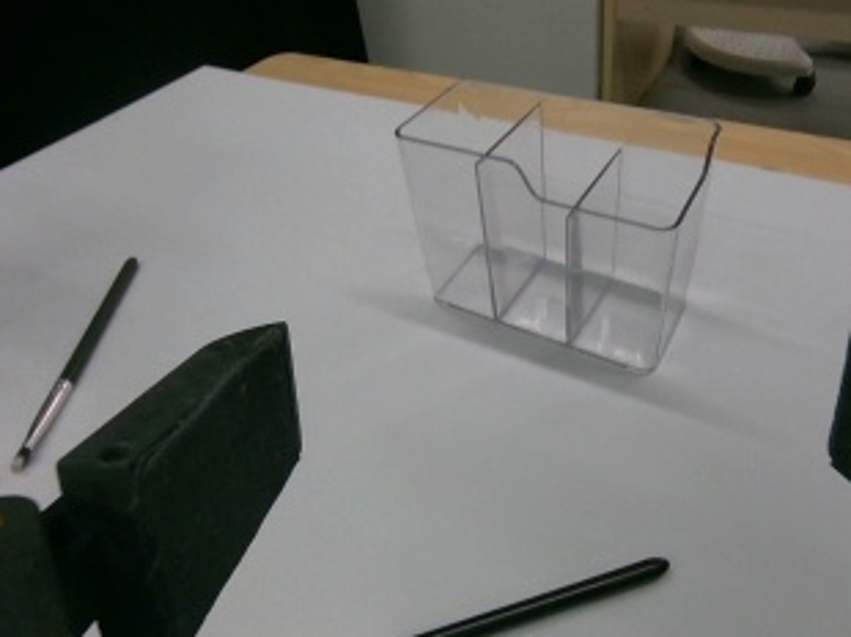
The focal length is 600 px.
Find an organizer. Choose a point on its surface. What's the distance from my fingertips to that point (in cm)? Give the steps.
Where the fingertips would meet: at (556, 344), depth ≈ 11.2 cm
Organizer: at (555, 182), depth ≈ 29.9 cm
Forward = object depth - fingertip depth = 29.9 - 11.2 = 18.7 cm
Right of the fingertips ≈ 1.4 cm
Down from the fingertips ≈ -7.0 cm
Total distance = √(forward² + right² + down²) = √(18.7² + 1.4² + (-7.0)²) = 20.0 cm
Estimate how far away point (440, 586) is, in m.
0.219
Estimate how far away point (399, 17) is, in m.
1.608
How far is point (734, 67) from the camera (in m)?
1.718
